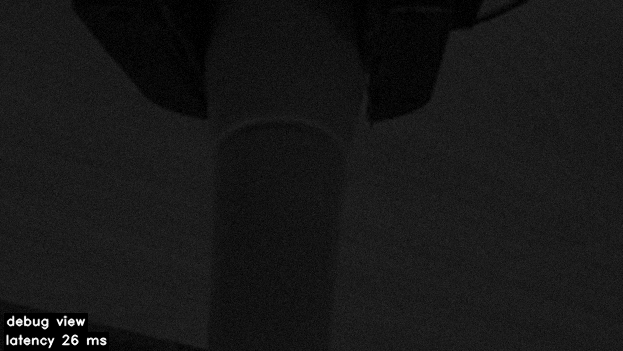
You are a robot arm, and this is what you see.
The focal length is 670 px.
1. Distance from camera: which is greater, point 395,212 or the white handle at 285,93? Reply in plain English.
Point 395,212 is further.
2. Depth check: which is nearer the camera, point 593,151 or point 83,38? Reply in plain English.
That's point 83,38.
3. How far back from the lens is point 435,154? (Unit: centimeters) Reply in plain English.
It's roughly 29.3 cm from the lens.
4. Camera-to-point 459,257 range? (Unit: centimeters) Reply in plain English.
It's about 34.7 cm away.
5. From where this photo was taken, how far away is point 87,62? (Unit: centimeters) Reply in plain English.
25.5 cm or so.
